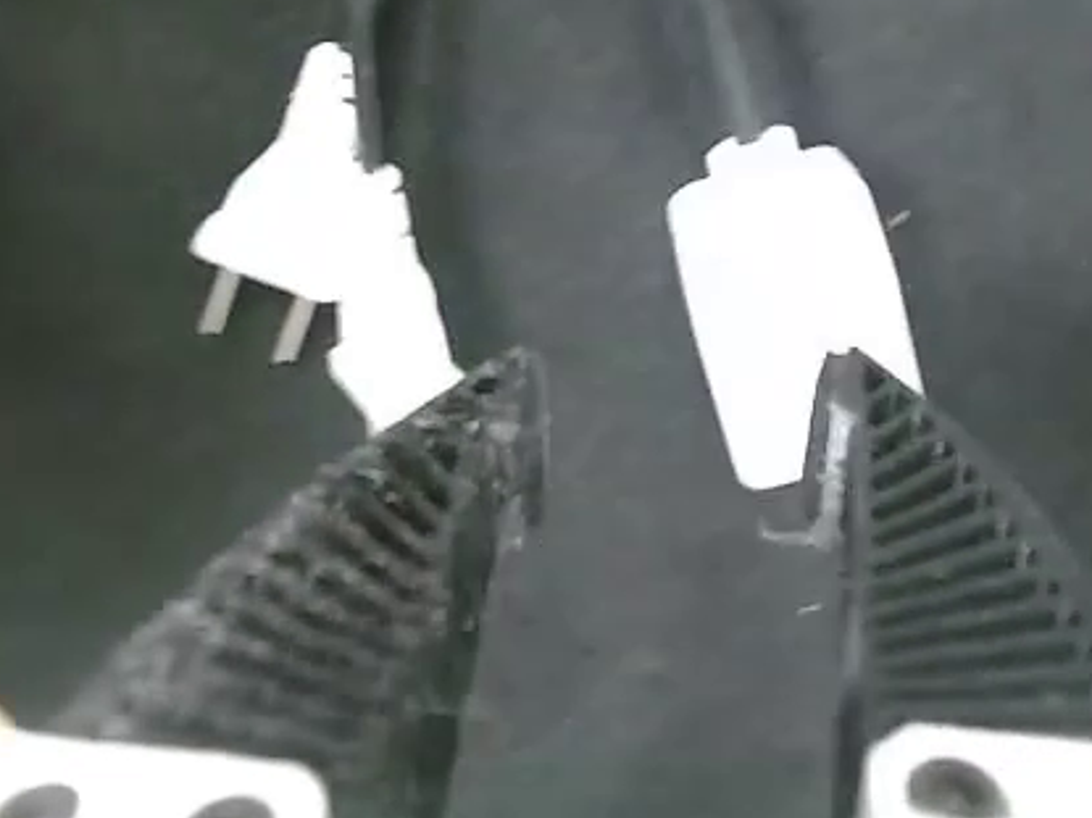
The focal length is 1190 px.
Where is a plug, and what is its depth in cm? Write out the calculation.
Location: (785, 259)
Opposite edges: (692, 330), (895, 273)
Size in pixels = sqrt((895 - 692)^2 + (330 - 273)^2) = 211 px
Real size: about 3.5 cm
Distance = focal length * real size / size in pixels = 1190 * 3.5 / 211 = 19.7 cm
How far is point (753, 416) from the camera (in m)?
0.191
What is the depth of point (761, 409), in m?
0.190
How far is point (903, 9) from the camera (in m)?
0.193
